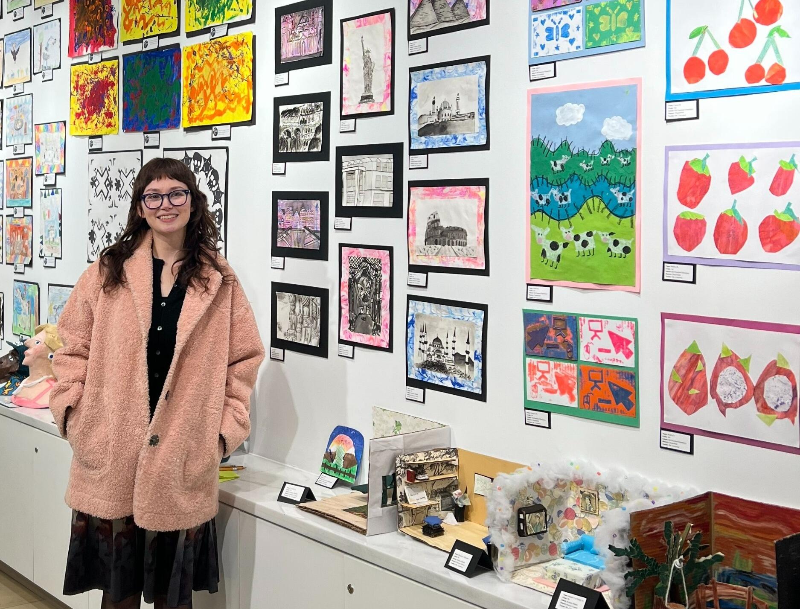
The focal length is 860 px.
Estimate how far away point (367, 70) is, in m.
2.865
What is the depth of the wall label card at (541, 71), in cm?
232.0
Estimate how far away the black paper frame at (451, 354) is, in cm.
259.0
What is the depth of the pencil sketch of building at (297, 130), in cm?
309.0
